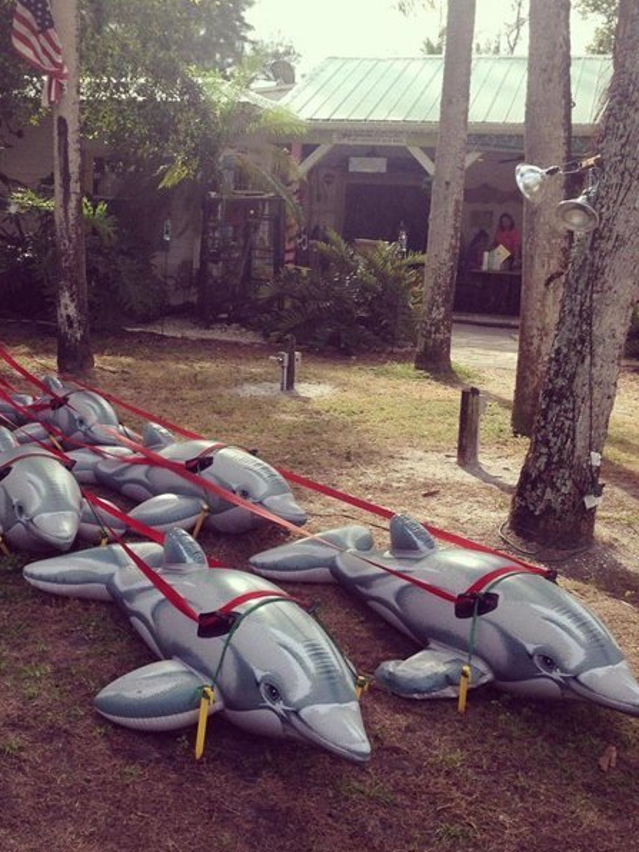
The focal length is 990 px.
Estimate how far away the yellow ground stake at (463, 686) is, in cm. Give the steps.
Opposite edges: (467, 665), (460, 713)
True size ≈ 18.9 cm
Size in the image = sqrt((467 - 460)^2 + (713 - 665)^2) = 49 px
Distance from the camera = focal length * true size / size in the image = 990 * 18.9 / 49 = 381.9 cm
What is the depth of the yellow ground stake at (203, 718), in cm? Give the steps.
Opposite edges: (210, 687), (195, 759)
True size ≈ 25.4 cm
Size in the image = sqrt((210 - 195)^2 + (759 - 687)^2) = 74 px
Distance from the camera = focal length * true size / size in the image = 990 * 25.4 / 74 = 339.8 cm
